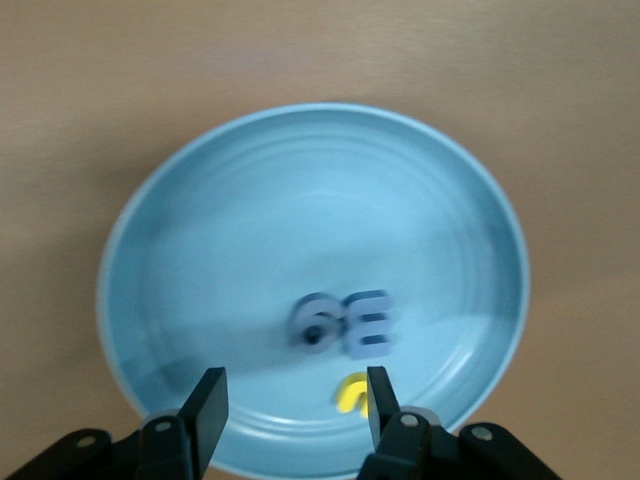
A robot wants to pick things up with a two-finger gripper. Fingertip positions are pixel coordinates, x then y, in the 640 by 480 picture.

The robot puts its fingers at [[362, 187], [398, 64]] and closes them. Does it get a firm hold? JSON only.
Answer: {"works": true}

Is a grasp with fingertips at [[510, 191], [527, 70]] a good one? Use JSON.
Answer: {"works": false, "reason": "finger_hits_object"}

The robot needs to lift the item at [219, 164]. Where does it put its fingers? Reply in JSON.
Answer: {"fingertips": [[347, 161], [362, 79]]}

